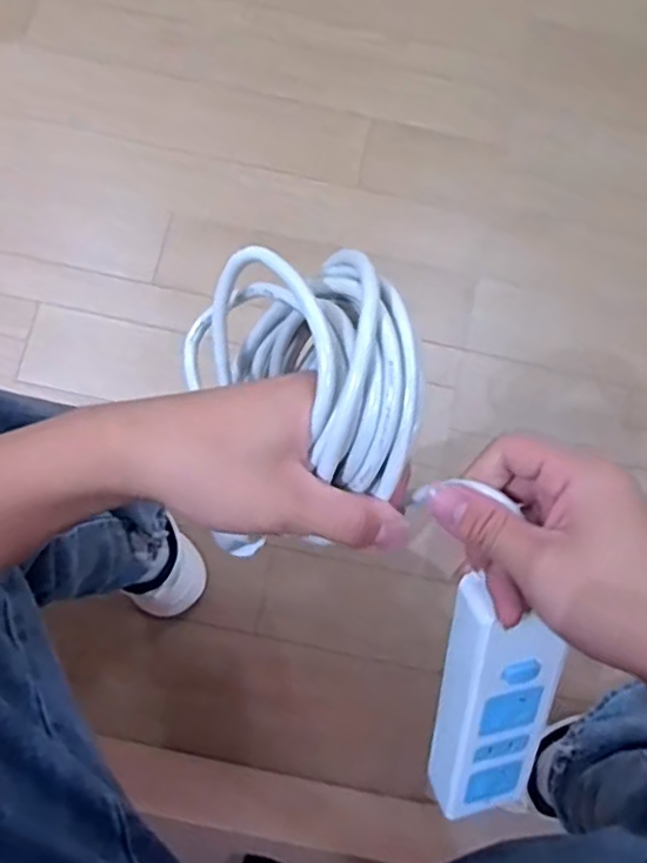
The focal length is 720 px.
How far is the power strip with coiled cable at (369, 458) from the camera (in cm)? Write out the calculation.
Opposite edges: (229, 257), (535, 766)
Physical span: about 31.0 cm
Apparent span = sqrt((535 - 229)^2 + (766 - 257)^2) = 594 px
Depth = focal length * physical span / apparent span = 720 * 31.0 / 594 = 37.6 cm
